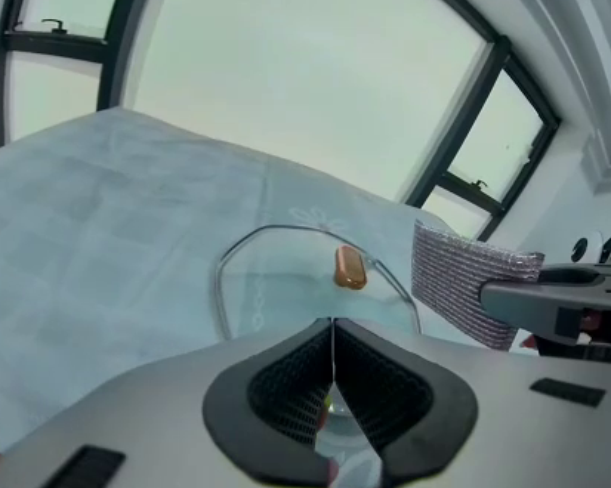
the depth at pixel [434, 129]? (Unit: centimetres)

~98.4 centimeters.

depth from camera for pixel [321, 46]
(Unit: centimetres)

~72.6 centimeters.

Am I right that pixel [265, 9] is closer to the camera than pixel [460, 329], or not? Write 1 for yes and 0 for no.

0

From this vantage point, how far off is pixel [376, 68]? (Unit: centimetres)

~79.0 centimeters.

how far away is pixel [413, 156] from the camera in this shot
(Unit: centimetres)

~107.9 centimeters.

Estimate the real-world distance between pixel [188, 114] and pixel [413, 156]. (Unit: centimetres)

~117.2 centimeters.

Less than 43 centimeters from the camera: is that where pixel [188, 114] is? Write 1 for yes and 0 for no.

0

How far is pixel [460, 329] located from pixel [434, 129]? (Unit: centimetres)

~121.0 centimeters.

